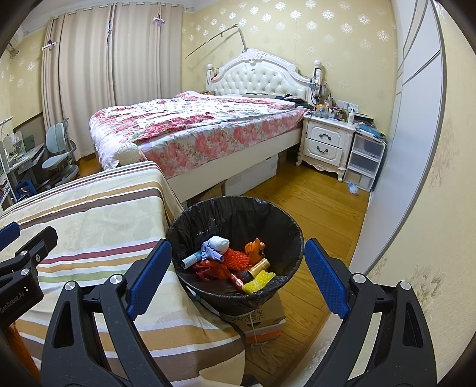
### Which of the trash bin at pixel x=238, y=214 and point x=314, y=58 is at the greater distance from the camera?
point x=314, y=58

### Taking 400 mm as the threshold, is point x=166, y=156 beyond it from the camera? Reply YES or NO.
YES

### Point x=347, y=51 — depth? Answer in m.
about 1.300 m

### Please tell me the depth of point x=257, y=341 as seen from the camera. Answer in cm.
about 52.0 cm

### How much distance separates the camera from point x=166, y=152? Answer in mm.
about 748 mm

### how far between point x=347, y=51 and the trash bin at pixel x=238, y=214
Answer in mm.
about 2177 mm

